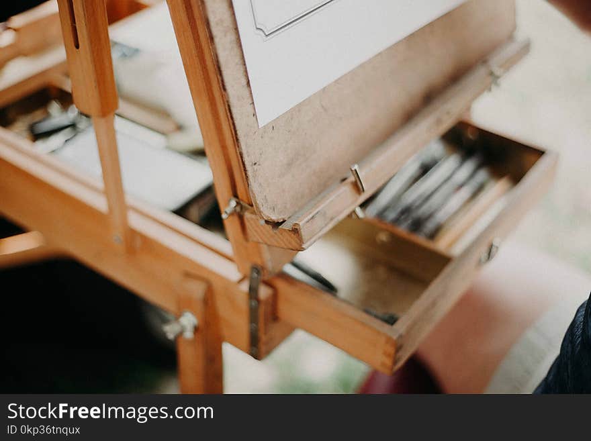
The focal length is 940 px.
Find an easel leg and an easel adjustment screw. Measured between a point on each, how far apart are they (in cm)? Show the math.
Easel leg: pixel (202, 342), depth: about 87.7 cm
Easel adjustment screw: pixel (181, 327), depth: about 85.9 cm
Difference across the image: about 2.4 cm
Depth difference = 87.7 - 85.9 = 1.8 cm
Total distance = sqrt(difference across the image^2 + depth difference^2) = sqrt(2.4^2 + 1.8^2) = 3.0 cm
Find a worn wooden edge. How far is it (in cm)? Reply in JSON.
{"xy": [385, 156], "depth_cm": 79.4}
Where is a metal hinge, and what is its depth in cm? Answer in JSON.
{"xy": [254, 309], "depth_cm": 82.0}
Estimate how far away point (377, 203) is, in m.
0.98
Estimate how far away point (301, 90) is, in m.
0.72
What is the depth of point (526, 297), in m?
1.09
